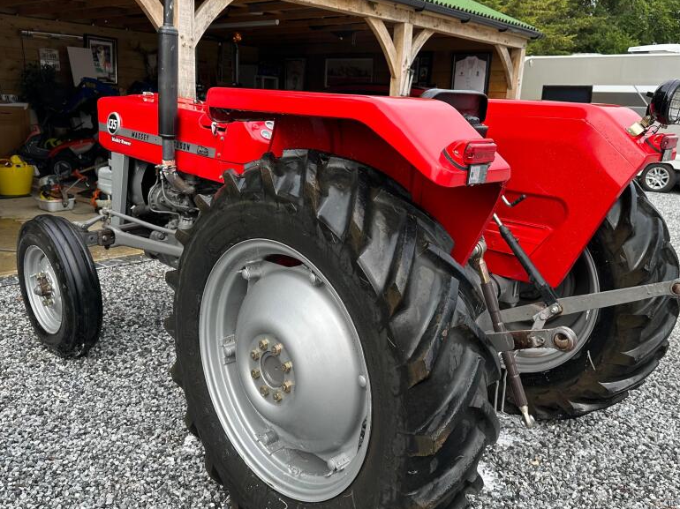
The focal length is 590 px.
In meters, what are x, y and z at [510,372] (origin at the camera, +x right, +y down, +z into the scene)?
(0.48, 0.33, 1.66)

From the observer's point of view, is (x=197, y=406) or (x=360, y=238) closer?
(x=360, y=238)

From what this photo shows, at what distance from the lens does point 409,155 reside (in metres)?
1.25

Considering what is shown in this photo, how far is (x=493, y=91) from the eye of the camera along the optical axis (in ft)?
41.6

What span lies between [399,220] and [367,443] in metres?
0.51

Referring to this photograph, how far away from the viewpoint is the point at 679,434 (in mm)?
2531

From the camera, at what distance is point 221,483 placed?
1785 millimetres

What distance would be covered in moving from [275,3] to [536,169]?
7.49 m

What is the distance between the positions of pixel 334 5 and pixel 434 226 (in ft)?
20.6

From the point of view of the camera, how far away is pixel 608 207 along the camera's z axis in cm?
195

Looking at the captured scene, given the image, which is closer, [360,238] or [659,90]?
[360,238]

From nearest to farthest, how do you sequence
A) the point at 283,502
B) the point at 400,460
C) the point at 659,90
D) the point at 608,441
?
1. the point at 400,460
2. the point at 283,502
3. the point at 659,90
4. the point at 608,441

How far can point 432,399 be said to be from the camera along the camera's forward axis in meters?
1.22

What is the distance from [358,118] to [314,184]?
0.60 ft

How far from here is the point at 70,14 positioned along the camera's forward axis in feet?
32.1

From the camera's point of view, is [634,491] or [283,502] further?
[634,491]

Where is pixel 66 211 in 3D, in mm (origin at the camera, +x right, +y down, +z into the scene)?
(-3156, -498, 6808)

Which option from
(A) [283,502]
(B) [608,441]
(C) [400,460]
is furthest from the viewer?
(B) [608,441]

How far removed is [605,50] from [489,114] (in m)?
22.5

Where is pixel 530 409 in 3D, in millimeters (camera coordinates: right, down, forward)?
(780, 637, 2398)

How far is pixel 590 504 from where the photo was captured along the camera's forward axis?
202 centimetres

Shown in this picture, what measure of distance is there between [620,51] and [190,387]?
2316 cm

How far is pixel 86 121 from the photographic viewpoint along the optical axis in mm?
9443
